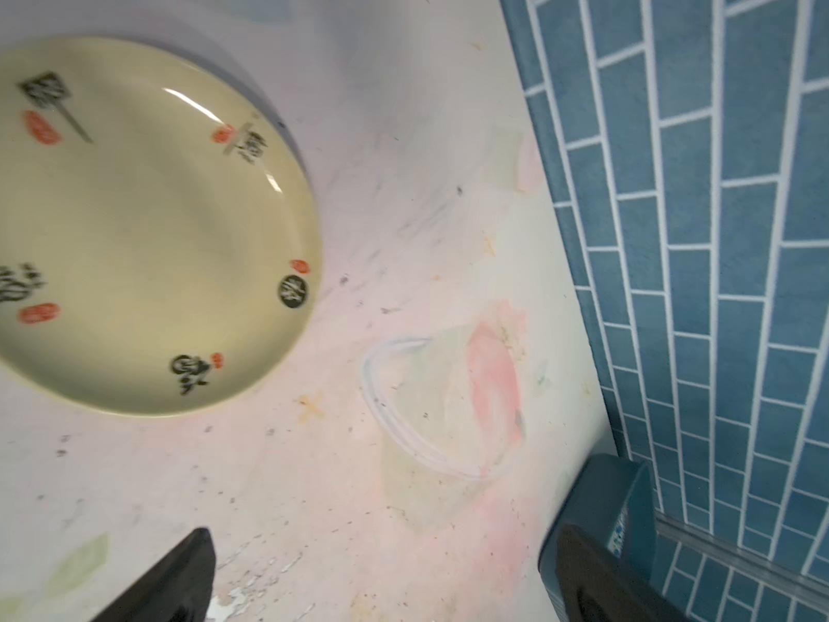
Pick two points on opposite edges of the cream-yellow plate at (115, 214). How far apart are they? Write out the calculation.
Actual size ≈ 15.4 cm
Edges: (34, 381), (198, 67)
Size in pixels = sqrt((198 - 34)^2 + (381 - 67)^2) = 354 px
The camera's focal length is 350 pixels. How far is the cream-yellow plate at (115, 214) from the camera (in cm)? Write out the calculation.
Distance from the camera = focal length * actual size / size in pixels = 350 * 15.4 / 354 = 15.2 cm
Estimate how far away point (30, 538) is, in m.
0.16
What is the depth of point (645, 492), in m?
0.59
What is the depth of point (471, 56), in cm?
29.1
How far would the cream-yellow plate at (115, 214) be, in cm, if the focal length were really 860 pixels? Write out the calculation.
Distance from the camera = focal length * actual size / size in pixels = 860 * 15.4 / 354 = 37.4 cm
